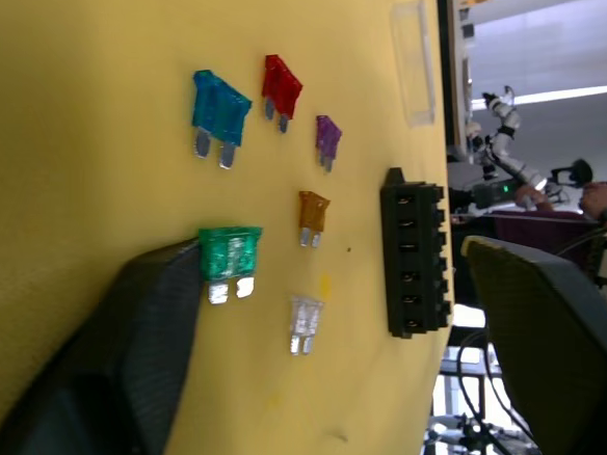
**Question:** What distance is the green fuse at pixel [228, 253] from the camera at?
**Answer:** About 4.1 in

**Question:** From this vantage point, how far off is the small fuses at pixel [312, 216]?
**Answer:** About 6.0 in

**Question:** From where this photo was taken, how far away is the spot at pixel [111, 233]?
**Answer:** About 3.0 in

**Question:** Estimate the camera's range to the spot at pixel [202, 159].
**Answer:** About 4.0 in

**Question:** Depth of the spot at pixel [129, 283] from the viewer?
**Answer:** About 2.8 in

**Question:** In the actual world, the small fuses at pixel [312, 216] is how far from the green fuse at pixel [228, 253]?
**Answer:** About 2.2 in

